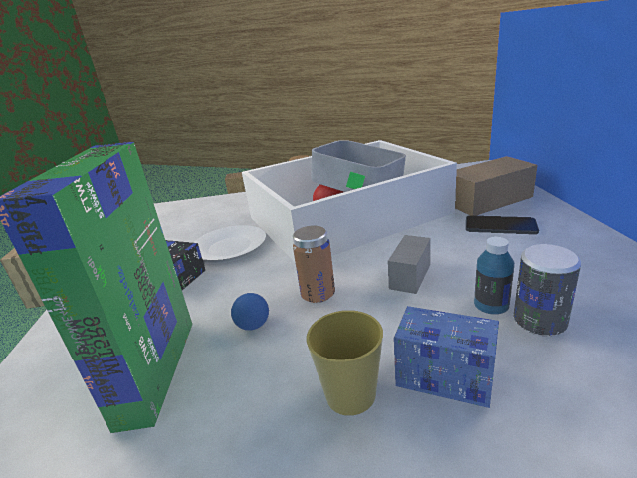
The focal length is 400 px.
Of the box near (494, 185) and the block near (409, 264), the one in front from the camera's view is the block.
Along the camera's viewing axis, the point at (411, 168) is 1.012 m out.
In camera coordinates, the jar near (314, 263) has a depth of 0.637 m.
